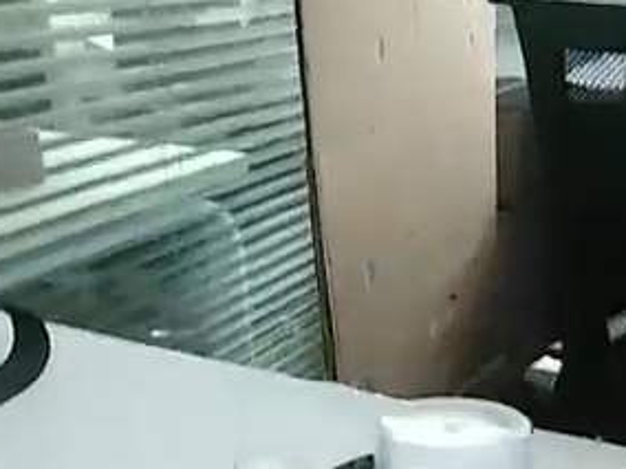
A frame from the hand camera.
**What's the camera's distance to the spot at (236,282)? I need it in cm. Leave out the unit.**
123.0

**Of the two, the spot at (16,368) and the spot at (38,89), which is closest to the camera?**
spot at (16,368)

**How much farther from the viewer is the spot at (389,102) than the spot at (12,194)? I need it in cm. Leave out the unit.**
30.1

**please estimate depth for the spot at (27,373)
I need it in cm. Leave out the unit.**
70.2

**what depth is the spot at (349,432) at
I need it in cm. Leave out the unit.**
61.2

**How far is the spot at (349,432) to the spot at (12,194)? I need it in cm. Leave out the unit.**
51.6

